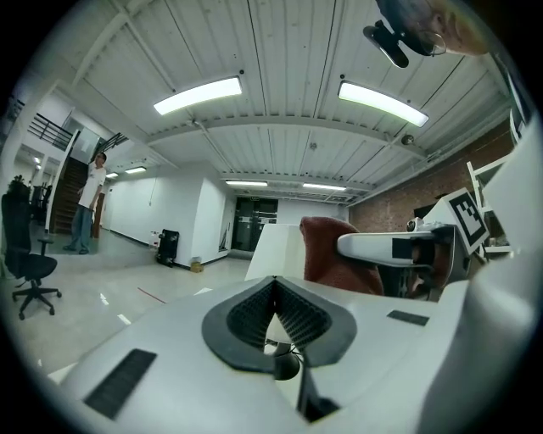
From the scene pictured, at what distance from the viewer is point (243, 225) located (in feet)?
15.027

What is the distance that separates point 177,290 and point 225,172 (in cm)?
320.8

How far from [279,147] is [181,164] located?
2.734m

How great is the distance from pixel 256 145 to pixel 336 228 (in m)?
2.734

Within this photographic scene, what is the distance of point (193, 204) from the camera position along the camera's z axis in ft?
9.248

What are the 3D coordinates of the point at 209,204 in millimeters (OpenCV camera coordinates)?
(-1690, -316, 3269)

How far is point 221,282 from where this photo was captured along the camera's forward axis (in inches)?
90.31

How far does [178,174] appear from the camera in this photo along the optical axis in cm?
298.5

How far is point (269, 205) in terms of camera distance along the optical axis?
15.125ft

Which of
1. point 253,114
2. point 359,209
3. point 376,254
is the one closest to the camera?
point 376,254

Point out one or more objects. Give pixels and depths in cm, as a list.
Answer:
- cloth (327, 253): 13.5 cm
- shade (277, 250): 19.2 cm

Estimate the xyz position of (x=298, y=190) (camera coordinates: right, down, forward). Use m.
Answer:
(0.877, -0.864, 4.148)

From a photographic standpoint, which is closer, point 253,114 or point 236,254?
point 253,114

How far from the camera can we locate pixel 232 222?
15.286 ft

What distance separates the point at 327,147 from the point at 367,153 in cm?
90.2

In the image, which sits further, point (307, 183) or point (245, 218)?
point (245, 218)

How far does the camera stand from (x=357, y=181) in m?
3.296

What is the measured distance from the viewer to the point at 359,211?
12.959 ft
